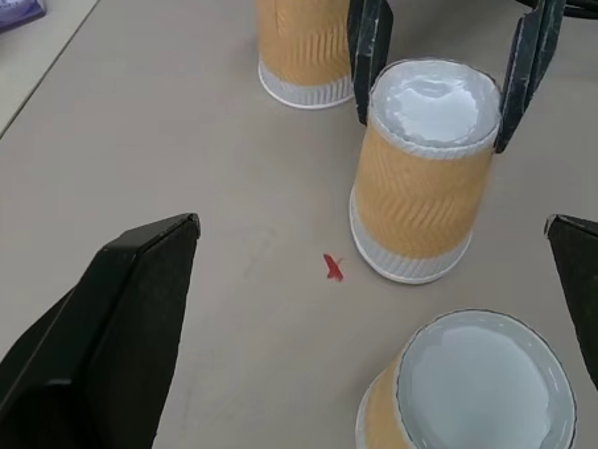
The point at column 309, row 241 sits 270 mm from the camera.
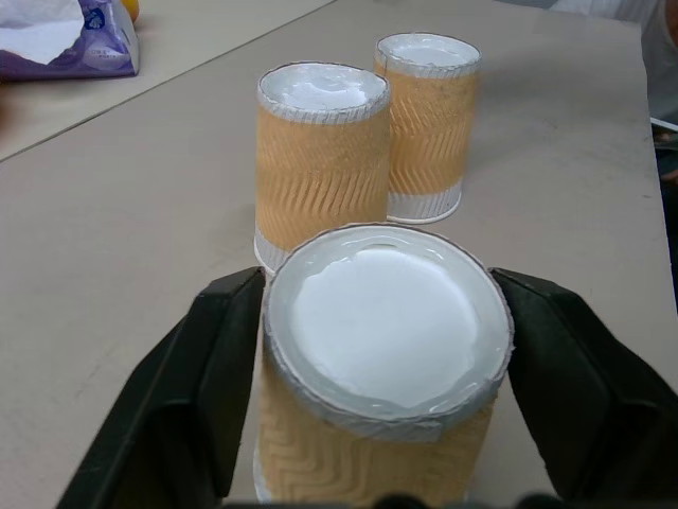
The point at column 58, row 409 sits 154 mm from the camera.
